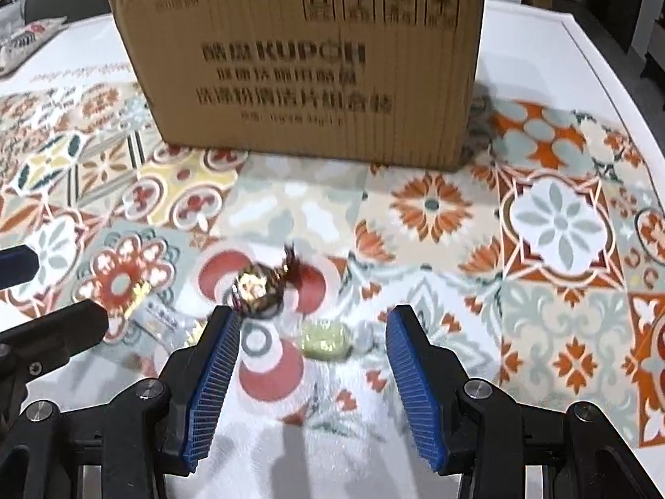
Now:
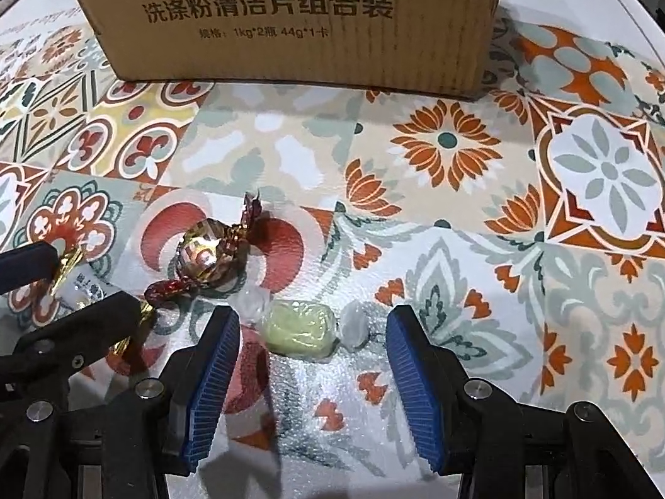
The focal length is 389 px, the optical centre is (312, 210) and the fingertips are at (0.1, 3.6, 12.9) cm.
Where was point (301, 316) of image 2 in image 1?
[325, 329]
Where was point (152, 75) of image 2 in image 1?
[194, 142]
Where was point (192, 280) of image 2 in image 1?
[246, 307]
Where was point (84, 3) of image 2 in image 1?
[141, 79]
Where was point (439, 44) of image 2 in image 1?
[427, 132]
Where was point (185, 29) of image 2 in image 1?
[230, 111]
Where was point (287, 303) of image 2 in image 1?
[315, 321]
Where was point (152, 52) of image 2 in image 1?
[199, 126]
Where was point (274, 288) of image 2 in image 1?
[305, 312]
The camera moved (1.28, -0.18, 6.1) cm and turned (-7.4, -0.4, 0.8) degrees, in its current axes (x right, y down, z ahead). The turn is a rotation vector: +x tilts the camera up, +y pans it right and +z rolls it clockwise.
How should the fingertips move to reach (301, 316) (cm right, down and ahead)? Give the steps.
Same point in image 1: (325, 329)
Lens distortion: too large to triangulate
Depth ≈ 13.0 cm
Right of the camera = (x − centre x) × depth / focal length = (301 − 312) × 13.0 / 389 = -0.4 cm
Down from the camera = (y − centre y) × depth / focal length = (316 − 210) × 13.0 / 389 = 3.5 cm
Offset = (right, down, depth) − fingertips = (-0.4, 3.5, 13.0) − (0.1, 3.6, 12.9) = (-0.5, -0.1, 0.1) cm
Between the fingers? yes
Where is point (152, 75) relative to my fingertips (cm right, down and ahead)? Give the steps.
Same point in image 1: (194, 142)
Lens distortion: too large to triangulate
Depth ≈ 22.6 cm
Right of the camera ≈ -10.4 cm
Down from the camera ≈ -8.8 cm
Offset = (right, down, depth) − fingertips = (-10.4, -8.8, 22.6) − (0.1, 3.6, 12.9) = (-10.5, -12.4, 9.7) cm
Between the fingers? no
